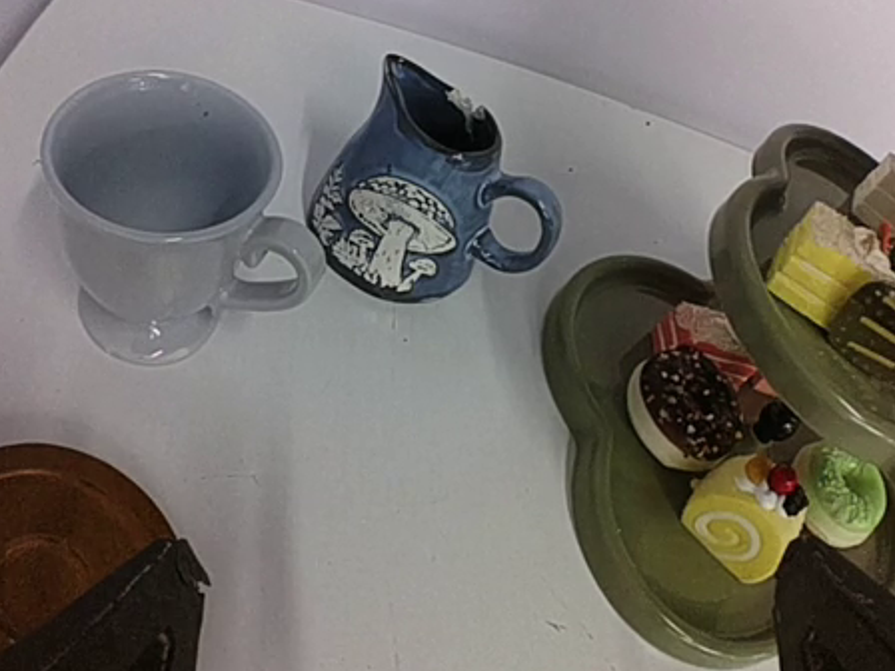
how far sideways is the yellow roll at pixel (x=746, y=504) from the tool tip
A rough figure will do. Best guess: 12 centimetres right.
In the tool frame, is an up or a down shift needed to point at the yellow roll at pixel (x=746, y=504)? In the gripper frame, pointing straight at the yellow roll at pixel (x=746, y=504) requires the gripper to move down.
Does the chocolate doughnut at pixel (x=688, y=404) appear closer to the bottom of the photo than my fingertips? No.
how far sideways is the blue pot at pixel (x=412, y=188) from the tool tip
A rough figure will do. Best guess: 4 centimetres left.
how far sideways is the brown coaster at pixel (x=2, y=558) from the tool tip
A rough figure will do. Best guess: 17 centimetres left.
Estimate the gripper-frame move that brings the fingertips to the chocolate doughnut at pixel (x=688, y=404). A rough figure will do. It's 10 centimetres right, 13 centimetres down and 20 centimetres forward.
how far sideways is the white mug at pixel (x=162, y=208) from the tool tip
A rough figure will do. Best guess: 14 centimetres left.
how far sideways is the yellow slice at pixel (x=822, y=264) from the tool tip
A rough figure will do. Best guess: 12 centimetres right.
